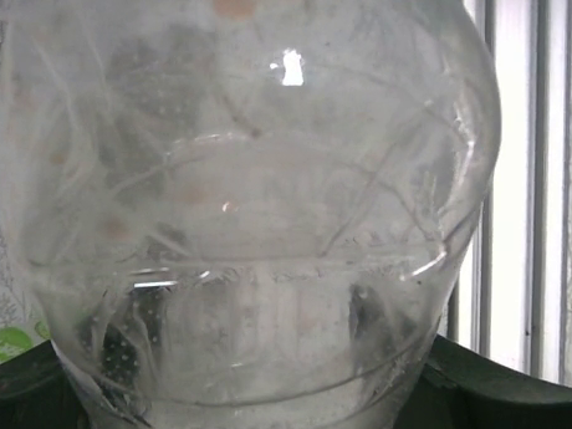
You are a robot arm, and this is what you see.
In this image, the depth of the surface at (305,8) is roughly 12.3 inches.
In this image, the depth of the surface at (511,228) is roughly 11.8 inches.
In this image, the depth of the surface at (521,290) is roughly 11.7 inches.
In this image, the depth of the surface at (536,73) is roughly 11.8 inches.
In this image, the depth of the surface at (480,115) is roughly 11.9 inches.
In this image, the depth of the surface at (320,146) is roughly 12.0 inches.
